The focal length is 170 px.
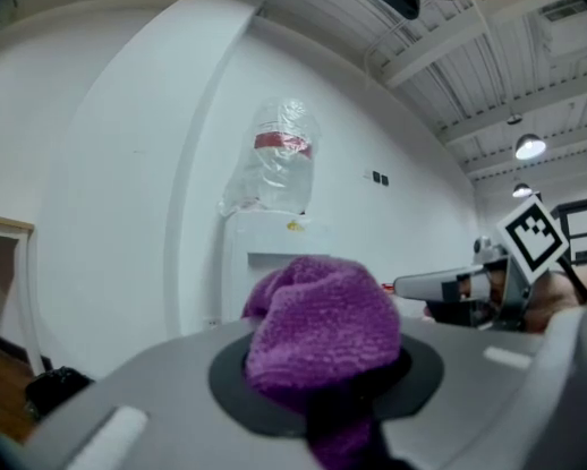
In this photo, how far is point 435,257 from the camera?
1628 mm

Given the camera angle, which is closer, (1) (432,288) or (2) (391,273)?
(1) (432,288)

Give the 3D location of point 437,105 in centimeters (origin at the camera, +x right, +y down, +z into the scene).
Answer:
(211.8, -191.4, 159.3)

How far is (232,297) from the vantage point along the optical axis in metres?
0.368

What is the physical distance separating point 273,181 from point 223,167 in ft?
1.459

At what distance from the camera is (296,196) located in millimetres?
516

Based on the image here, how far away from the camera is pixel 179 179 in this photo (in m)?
0.541

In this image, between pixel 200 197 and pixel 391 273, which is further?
pixel 391 273

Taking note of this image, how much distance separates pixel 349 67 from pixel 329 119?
0.918 metres

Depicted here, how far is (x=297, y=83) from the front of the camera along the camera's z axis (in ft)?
3.243

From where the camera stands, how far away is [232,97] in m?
0.791

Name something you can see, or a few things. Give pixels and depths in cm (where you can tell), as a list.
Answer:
- cloth [321,322]
- dispenser [270,264]: 43.4 cm

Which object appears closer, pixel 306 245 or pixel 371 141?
pixel 306 245

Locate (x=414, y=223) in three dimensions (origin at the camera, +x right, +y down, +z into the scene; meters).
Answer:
(1.188, -0.097, 1.447)

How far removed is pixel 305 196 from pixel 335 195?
57.5 cm

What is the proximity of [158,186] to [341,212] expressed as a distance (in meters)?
0.958

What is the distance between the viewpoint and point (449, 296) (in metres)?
0.125

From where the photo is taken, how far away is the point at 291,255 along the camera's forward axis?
0.445 metres
